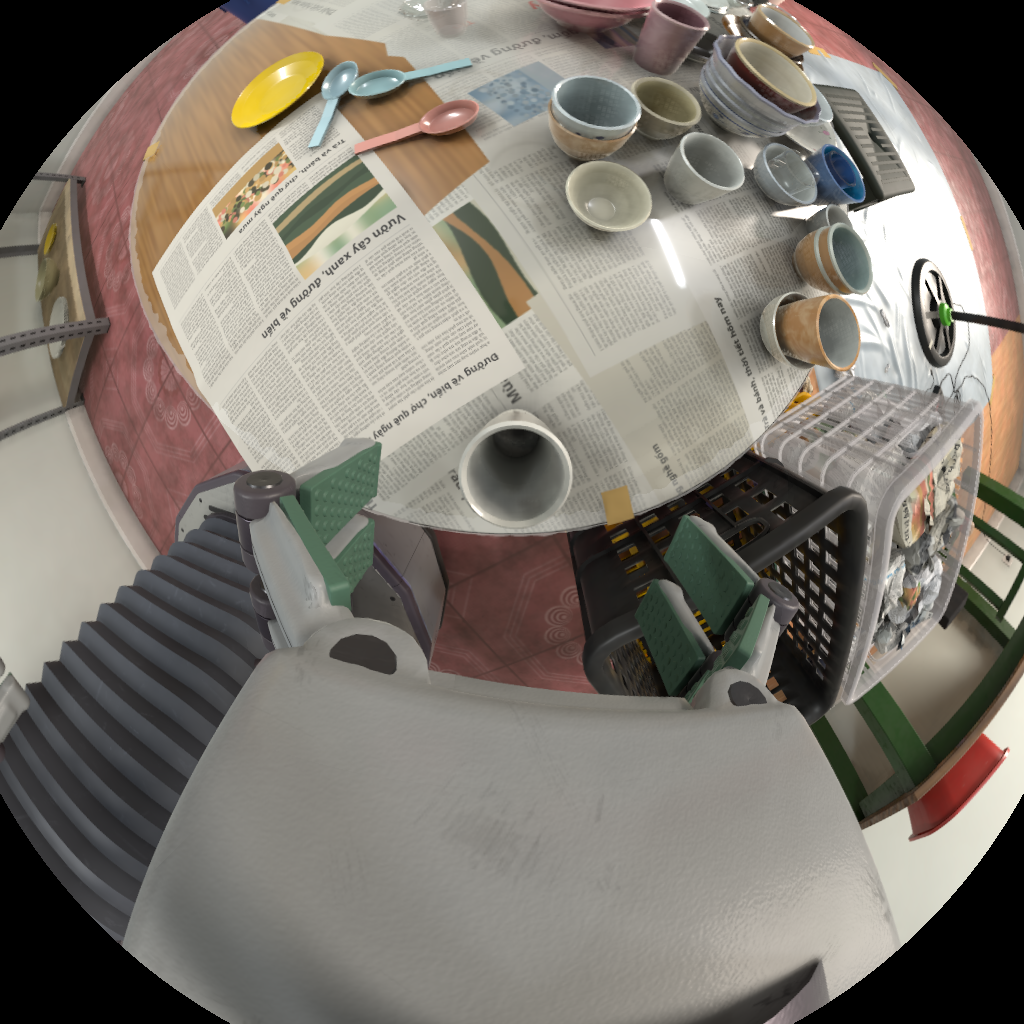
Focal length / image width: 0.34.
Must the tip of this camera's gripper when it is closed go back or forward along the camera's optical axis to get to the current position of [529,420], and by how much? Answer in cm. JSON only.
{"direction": "forward", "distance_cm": 6.0}

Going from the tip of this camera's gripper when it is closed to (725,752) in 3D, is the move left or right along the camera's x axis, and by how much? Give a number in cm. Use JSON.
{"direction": "right", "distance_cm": 2.1}

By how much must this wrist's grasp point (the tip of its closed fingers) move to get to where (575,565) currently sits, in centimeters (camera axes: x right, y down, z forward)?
(7.1, 5.3, 28.3)

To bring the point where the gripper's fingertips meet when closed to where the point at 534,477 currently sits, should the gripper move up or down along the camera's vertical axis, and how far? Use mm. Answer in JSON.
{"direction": "up", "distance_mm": 35}

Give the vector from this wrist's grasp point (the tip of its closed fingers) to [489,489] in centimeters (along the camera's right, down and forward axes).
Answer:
(-1.9, -2.5, 9.8)

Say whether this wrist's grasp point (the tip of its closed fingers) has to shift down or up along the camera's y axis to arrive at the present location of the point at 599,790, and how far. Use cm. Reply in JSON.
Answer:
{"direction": "down", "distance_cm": 1.6}

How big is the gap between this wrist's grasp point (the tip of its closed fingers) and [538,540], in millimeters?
616

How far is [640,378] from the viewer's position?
0.872ft

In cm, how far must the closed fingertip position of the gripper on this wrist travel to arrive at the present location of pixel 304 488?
7.9

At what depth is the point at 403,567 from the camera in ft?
1.691

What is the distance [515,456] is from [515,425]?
0.117m

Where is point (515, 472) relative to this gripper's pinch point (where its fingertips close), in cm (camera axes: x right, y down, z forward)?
(-0.2, -4.1, 13.9)

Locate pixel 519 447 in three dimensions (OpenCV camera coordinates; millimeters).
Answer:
(6, -53, 289)

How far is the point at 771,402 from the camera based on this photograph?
266 millimetres

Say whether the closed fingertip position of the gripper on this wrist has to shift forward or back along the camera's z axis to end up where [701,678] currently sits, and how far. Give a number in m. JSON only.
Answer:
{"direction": "back", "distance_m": 0.040}

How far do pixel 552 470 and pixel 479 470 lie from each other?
48mm

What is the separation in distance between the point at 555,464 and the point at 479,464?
0.051 meters

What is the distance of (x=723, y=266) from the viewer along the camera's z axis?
0.217 meters

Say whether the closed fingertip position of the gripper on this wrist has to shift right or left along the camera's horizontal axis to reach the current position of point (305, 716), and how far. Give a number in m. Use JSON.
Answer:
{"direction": "left", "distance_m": 0.024}

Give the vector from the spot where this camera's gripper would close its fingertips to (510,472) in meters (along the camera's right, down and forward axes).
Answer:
(-0.006, -0.041, 0.138)
